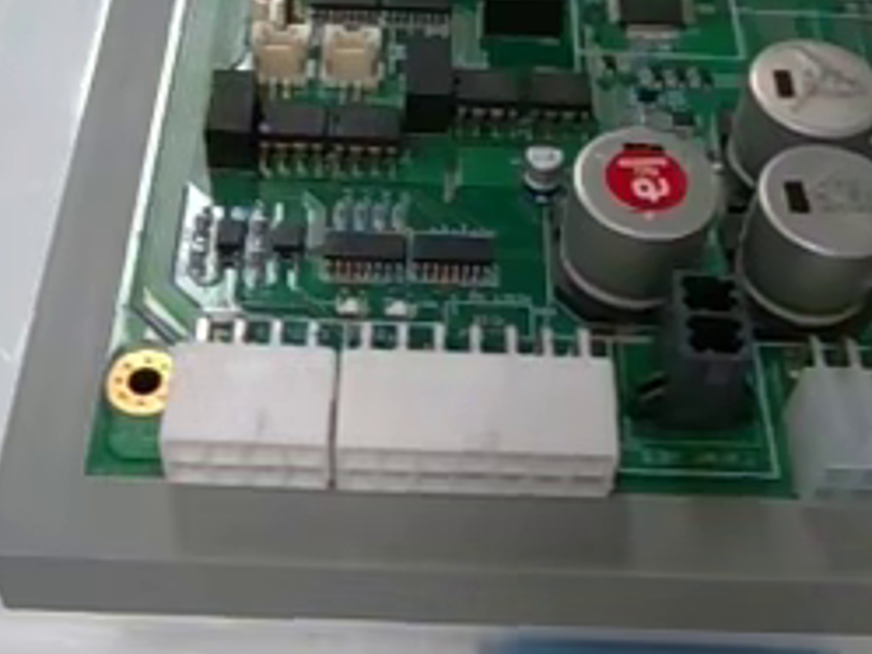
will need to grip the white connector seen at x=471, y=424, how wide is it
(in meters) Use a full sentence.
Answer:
The true width of the white connector seen at x=471, y=424 is 0.016 m.
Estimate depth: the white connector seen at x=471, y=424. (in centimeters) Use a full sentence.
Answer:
The camera is separated from the white connector seen at x=471, y=424 by 15.2 cm.
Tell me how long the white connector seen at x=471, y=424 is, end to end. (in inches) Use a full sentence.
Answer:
Tip to tip, the white connector seen at x=471, y=424 measures about 1.2 in.
